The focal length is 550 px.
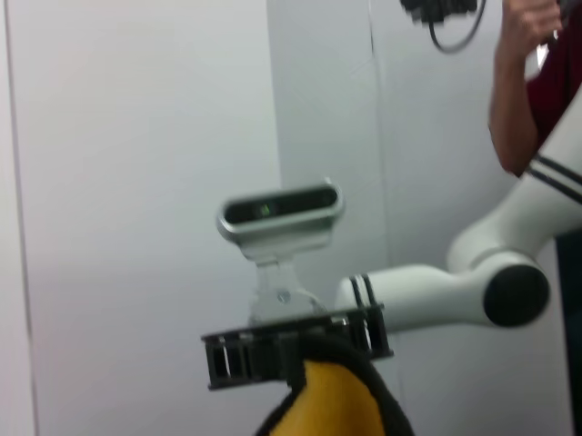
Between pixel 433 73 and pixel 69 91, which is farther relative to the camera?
pixel 433 73

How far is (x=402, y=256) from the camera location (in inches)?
38.76

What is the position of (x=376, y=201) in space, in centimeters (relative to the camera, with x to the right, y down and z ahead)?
(16.1, -3.4, 96.6)

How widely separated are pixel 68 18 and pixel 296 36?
512 mm

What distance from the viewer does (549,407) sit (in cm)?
91.8

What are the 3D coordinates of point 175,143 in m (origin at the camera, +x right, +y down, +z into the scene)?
(-0.166, -0.116, 0.841)

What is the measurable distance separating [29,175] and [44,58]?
17.4 centimetres

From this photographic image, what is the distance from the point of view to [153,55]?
0.838 metres

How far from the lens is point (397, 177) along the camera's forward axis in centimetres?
103.7

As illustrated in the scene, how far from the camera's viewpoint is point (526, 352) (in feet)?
3.008

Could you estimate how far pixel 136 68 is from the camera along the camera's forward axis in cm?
83.5

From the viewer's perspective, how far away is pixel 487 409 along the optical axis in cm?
90.0

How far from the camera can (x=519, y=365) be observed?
0.912m

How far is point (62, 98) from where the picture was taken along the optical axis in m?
0.823

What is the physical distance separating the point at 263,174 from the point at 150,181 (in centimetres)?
17.0

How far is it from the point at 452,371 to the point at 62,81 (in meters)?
0.748

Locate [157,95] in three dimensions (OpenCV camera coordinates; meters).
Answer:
(-0.191, -0.188, 0.839)

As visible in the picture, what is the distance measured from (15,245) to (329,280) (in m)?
0.481

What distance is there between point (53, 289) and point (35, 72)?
0.319m

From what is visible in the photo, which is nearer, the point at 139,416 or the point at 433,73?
the point at 139,416
